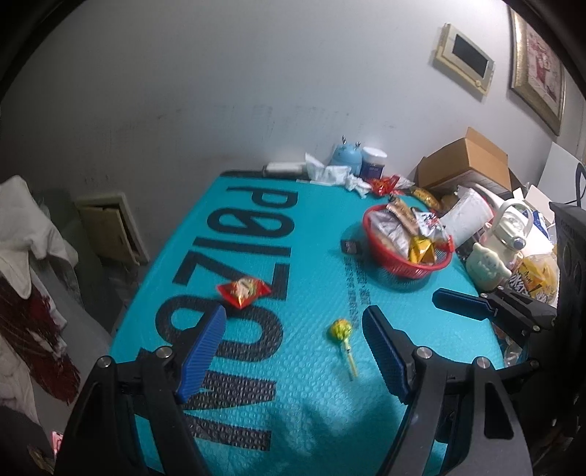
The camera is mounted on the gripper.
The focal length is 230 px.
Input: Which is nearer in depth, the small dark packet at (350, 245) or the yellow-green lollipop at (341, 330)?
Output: The yellow-green lollipop is closer to the camera.
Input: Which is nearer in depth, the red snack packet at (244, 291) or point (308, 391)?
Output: Point (308, 391) is closer to the camera.
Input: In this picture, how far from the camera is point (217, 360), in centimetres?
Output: It's roughly 23.2 centimetres from the lens.
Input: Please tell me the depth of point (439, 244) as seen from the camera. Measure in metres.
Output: Somewhere near 0.333 metres.
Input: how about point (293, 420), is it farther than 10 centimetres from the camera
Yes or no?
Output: Yes.
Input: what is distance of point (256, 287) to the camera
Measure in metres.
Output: 0.290 metres, roughly.
